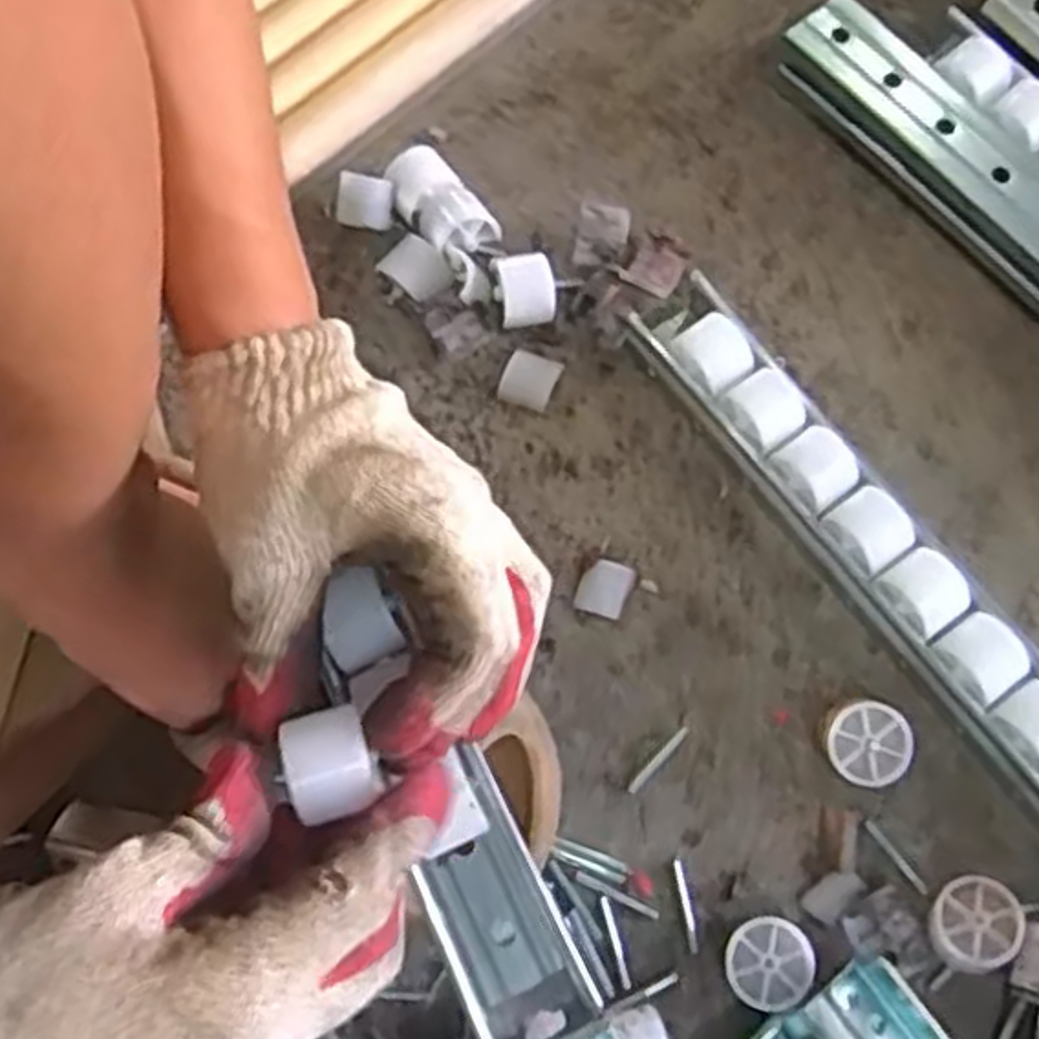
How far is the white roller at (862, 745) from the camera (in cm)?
49.2
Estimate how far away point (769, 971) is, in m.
0.45
